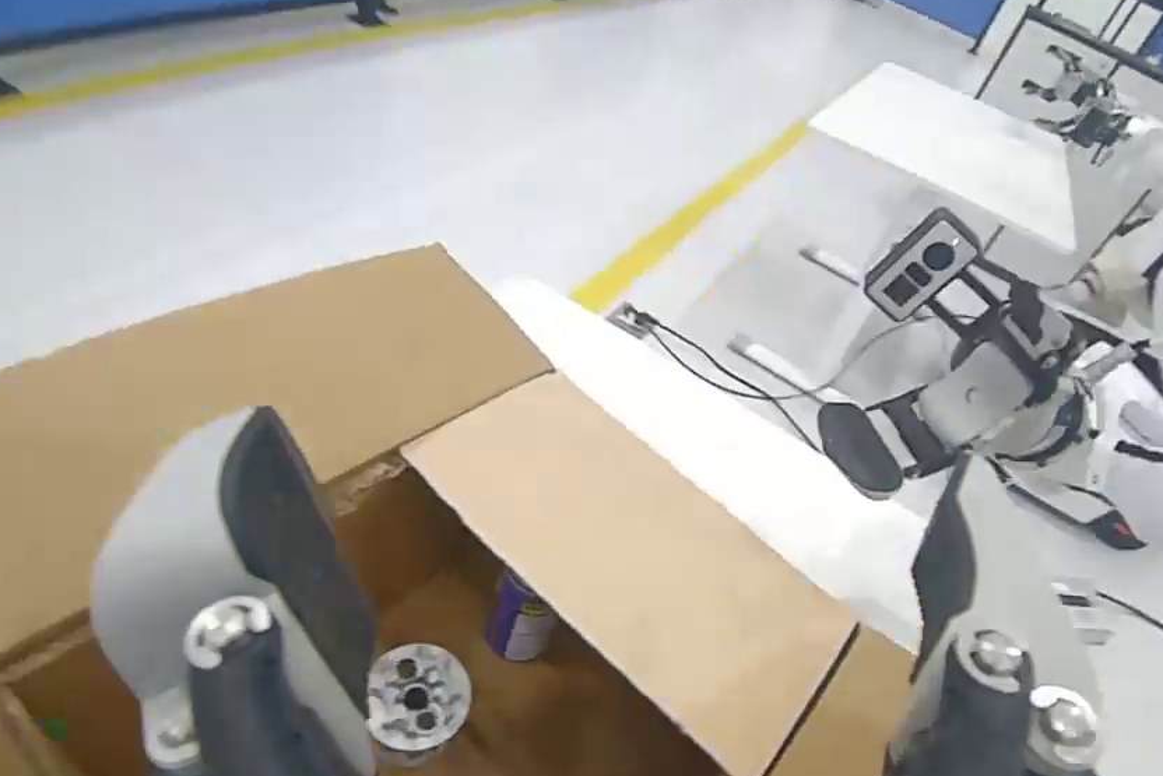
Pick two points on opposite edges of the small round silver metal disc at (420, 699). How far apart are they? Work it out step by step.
Actual span ≈ 6.7 cm
Endpoints: (420, 643), (420, 761)
Span in the image = 761 - 643 = 118 px
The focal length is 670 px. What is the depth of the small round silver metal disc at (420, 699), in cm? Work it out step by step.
Depth = focal length × actual span / span in the image = 670 × 6.7 / 118 = 38.0 cm
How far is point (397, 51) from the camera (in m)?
2.667
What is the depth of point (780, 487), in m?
0.641
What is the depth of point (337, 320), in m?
0.375
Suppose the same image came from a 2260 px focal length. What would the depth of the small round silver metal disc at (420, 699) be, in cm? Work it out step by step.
Depth = focal length × actual span / span in the image = 2260 × 6.7 / 118 = 128.3 cm
